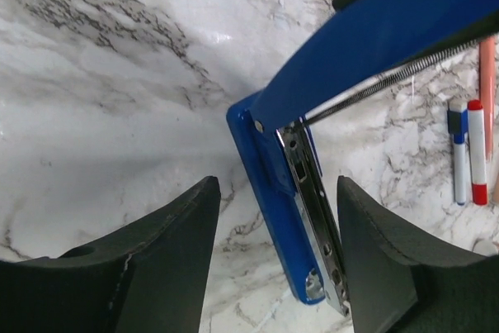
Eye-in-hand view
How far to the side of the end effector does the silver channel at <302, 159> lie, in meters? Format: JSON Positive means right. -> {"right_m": 0.011}
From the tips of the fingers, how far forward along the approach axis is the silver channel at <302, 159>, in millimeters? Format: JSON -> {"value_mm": 22}
